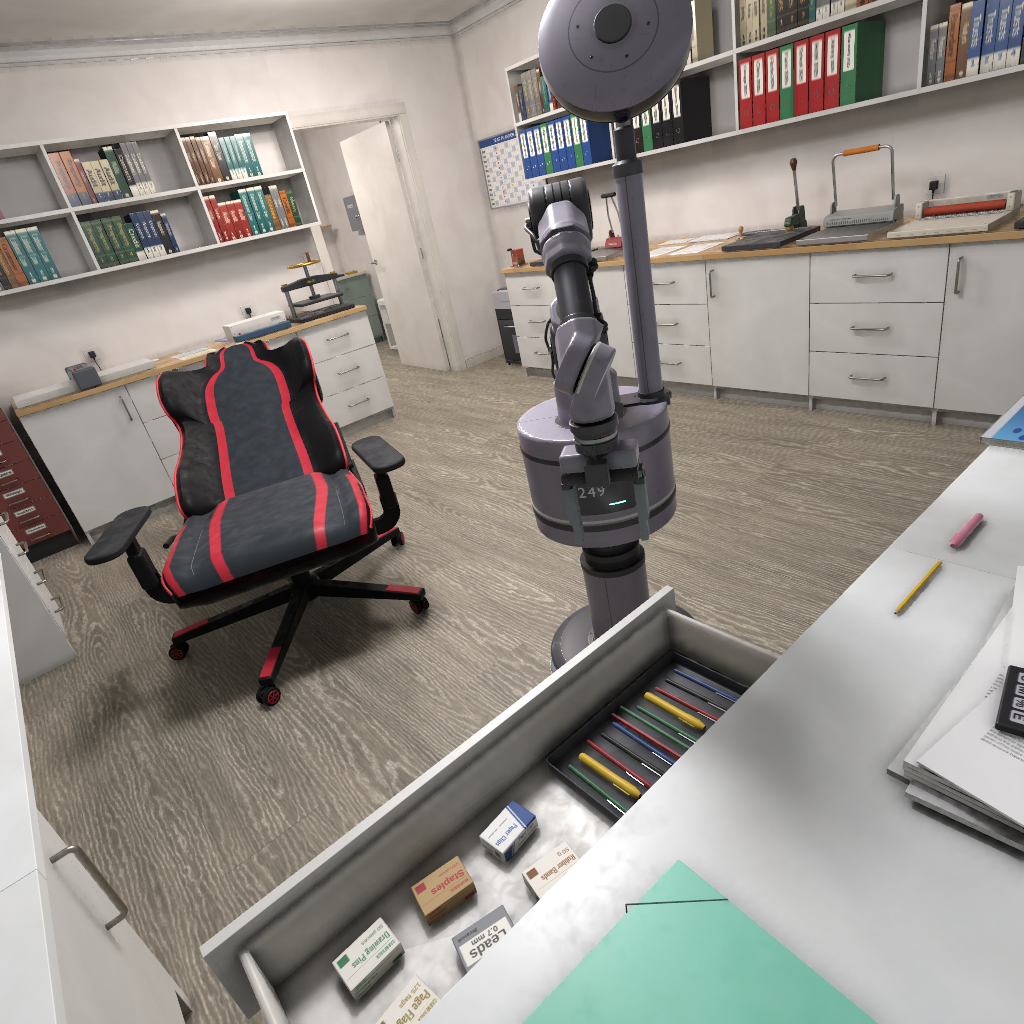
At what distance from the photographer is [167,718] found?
88.64 inches

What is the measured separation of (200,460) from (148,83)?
2898 mm

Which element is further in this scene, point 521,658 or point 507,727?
point 521,658

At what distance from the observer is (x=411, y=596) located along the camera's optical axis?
8.062 ft

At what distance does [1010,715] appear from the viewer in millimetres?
730

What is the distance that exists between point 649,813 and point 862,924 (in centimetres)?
23.5

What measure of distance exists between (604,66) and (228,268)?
4097 millimetres

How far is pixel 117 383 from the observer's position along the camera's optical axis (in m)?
3.73

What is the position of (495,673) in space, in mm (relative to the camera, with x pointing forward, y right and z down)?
(2115, -55, 535)

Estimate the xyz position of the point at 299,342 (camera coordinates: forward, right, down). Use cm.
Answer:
(294.1, -97.9, -78.1)

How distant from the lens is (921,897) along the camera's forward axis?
636 millimetres

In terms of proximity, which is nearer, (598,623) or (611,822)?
(611,822)

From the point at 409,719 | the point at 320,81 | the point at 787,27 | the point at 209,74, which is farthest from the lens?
the point at 320,81

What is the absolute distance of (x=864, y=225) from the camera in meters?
3.12

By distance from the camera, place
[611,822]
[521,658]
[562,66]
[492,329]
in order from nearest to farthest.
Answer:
[611,822]
[562,66]
[521,658]
[492,329]

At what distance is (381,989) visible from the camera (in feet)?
2.61

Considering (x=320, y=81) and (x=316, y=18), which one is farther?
(x=320, y=81)

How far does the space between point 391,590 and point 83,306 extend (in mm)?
3129

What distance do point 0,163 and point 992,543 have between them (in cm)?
492.6

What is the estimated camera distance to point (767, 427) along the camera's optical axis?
3416 millimetres

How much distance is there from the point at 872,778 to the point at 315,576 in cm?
224.8

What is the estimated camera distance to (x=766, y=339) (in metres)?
3.48

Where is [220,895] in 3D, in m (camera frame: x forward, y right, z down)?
(1.590, -0.726, 0.955)
